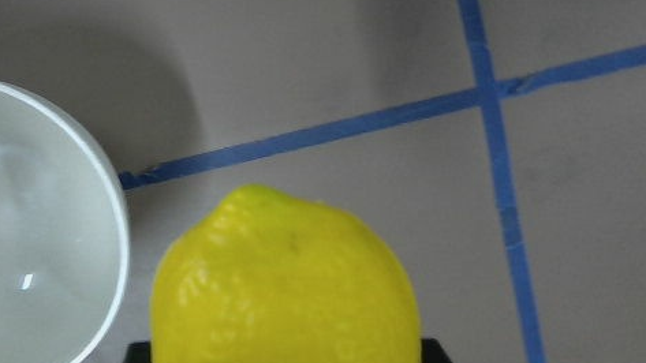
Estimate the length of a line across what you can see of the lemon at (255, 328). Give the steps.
Real size ≈ 6.3 cm
Edges: (152, 328), (418, 328)
Apparent size = 418 − 152 = 266 px
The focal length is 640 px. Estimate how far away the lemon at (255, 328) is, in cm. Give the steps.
Distance = focal length × real size / apparent size = 640 × 6.3 / 266 = 15.2 cm
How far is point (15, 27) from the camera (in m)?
0.327
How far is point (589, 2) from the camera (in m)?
0.313
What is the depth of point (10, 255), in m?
0.356
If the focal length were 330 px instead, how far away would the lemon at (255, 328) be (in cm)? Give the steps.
Distance = focal length × real size / apparent size = 330 × 6.3 / 266 = 7.8 cm
